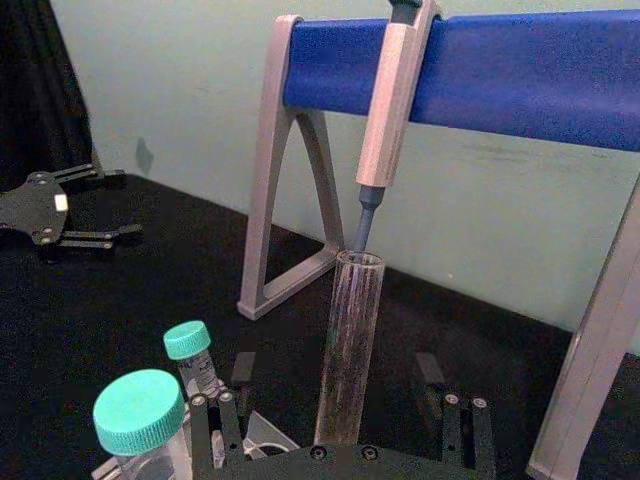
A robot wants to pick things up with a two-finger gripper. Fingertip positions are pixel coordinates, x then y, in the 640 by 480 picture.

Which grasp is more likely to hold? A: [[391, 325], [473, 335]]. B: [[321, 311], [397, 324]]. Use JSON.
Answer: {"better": "B", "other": "finger_hits_object"}

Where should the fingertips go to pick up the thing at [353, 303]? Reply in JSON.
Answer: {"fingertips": [[301, 324], [403, 350]]}

